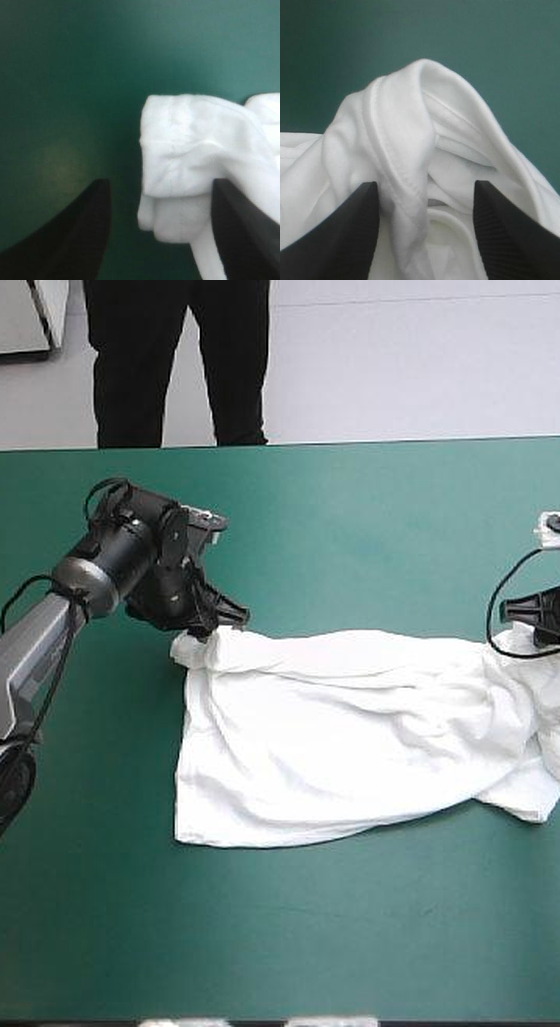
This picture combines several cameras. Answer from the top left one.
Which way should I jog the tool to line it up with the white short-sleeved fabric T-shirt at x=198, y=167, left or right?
I'm going with right.

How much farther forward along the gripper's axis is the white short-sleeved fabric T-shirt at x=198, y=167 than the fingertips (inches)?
Roughly 0.3 inches ahead of the tips.

